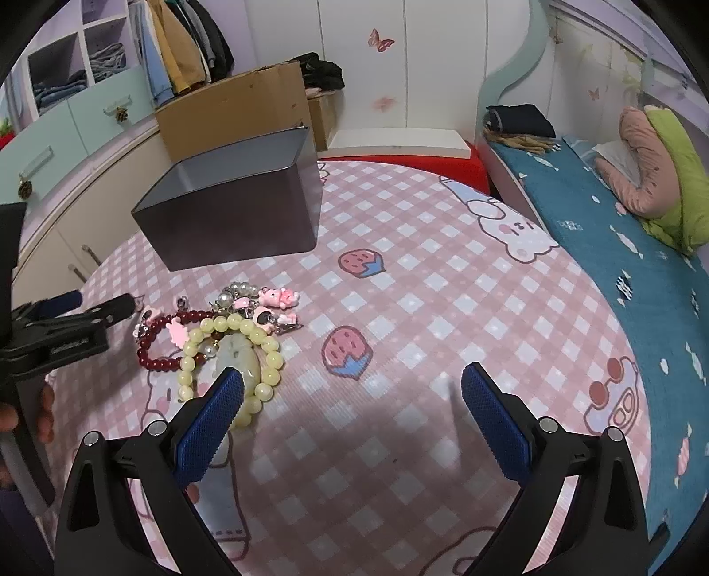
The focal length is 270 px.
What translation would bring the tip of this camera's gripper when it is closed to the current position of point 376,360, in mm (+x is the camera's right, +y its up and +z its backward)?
(13, 2, -12)

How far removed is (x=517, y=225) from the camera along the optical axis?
0.649ft

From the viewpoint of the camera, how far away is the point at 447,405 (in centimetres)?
12.1

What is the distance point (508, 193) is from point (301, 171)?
1.041 m

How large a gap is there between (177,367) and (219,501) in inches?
3.46

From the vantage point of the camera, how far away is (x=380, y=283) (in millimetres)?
174

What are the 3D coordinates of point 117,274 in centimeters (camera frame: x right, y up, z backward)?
(-26.0, 2.3, -22.5)

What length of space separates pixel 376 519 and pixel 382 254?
162mm

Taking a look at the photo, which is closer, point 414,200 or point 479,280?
point 479,280

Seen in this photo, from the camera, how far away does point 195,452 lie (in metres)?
0.065

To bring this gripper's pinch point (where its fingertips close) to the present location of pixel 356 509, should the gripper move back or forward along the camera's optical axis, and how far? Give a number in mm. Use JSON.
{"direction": "back", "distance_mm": 34}

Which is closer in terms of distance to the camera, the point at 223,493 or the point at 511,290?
the point at 223,493

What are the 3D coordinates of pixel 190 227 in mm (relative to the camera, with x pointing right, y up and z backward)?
(-118, 50, -176)

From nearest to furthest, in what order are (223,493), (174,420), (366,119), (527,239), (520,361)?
1. (174,420)
2. (223,493)
3. (520,361)
4. (527,239)
5. (366,119)

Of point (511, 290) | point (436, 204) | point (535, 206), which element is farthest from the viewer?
point (535, 206)

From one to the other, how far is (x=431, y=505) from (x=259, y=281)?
0.571ft

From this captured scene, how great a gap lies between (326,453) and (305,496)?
0.97 inches

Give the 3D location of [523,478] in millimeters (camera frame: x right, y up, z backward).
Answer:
(49, -52, -52)

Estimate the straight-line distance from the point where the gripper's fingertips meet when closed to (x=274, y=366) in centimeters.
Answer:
4.2

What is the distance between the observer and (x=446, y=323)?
15.0 cm

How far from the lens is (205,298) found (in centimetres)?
18.4

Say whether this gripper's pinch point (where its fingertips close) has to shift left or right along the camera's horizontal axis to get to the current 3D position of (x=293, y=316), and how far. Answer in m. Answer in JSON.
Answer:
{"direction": "left", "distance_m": 0.034}

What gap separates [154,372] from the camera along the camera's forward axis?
0.148 m

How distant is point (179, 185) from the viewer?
223mm

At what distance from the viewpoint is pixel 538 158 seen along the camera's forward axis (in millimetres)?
892

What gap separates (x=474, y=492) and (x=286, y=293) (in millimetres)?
154
